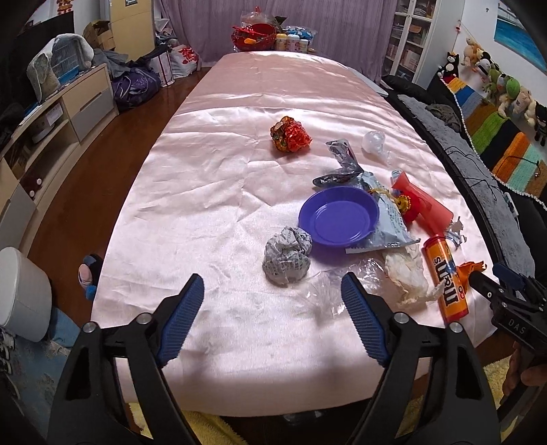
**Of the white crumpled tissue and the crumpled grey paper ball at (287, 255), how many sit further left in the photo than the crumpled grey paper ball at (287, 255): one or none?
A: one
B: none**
B

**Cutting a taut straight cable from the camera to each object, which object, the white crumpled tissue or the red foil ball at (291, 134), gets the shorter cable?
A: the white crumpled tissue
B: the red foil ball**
A

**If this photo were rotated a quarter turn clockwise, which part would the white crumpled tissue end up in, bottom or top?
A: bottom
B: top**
A

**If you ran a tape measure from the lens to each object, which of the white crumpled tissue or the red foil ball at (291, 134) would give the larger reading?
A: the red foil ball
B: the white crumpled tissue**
A

